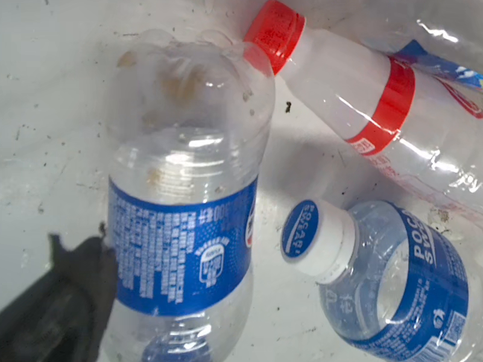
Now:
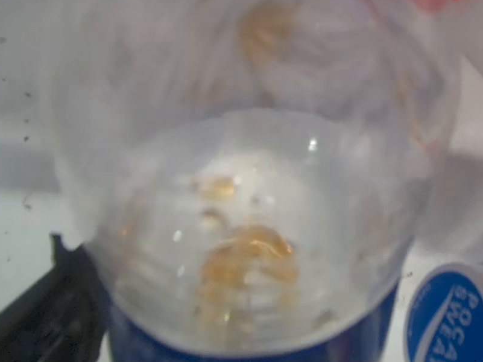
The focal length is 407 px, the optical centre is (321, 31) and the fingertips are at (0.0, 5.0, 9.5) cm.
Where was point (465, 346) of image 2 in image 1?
[308, 230]
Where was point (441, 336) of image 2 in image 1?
[298, 230]
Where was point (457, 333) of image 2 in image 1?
[305, 225]
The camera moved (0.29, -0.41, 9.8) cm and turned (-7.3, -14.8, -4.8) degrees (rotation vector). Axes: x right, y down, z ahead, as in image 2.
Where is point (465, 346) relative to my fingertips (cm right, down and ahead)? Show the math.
Same point in image 1: (308, 230)
Lens distortion: small
With the camera's turn undone = (308, 230) rotated by (7.3, 14.8, 4.8) degrees = (398, 175)
Parallax in y = 175 - 346 = -171 px
Pixels from centre = 175 - 31 = 144 px
Depth = (focal length * move down - pixels from centre * move ahead) / parallax = (407 * (-0.41) - 144 * 9.8) / (-171) = (-166.87 - 1411.2) / (-171) = -1578.07 / (-171) = 9.2 cm
Right of the camera ≈ 3.3 cm
Down from the camera ≈ 6.7 cm
From the fingertips = (right, down, depth) - fingertips = (3.3, 6.7, 9.2) - (0.0, 5.0, 9.5) = (3.3, 1.7, -0.3) cm
Between the fingers? maybe
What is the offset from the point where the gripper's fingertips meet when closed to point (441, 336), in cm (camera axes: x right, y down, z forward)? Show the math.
Same point in image 1: (298, 230)
Lens distortion: small
With the camera's turn undone = (298, 230) rotated by (7.3, 14.8, 4.8) degrees = (389, 173)
Parallax in y = 173 - 336 = -163 px
Pixels from centre = 173 - 31 = 142 px
Depth = (focal length * move down - pixels from centre * move ahead) / parallax = (407 * (-0.41) - 142 * 9.8) / (-163) = (-166.87 - 1391.6) / (-163) = -1558.47 / (-163) = 9.6 cm
Right of the camera ≈ 2.8 cm
Down from the camera ≈ 6.7 cm
From the fingertips = (right, down, depth) - fingertips = (2.8, 6.7, 9.6) - (0.0, 5.0, 9.5) = (2.8, 1.7, 0.1) cm
Between the fingers? maybe
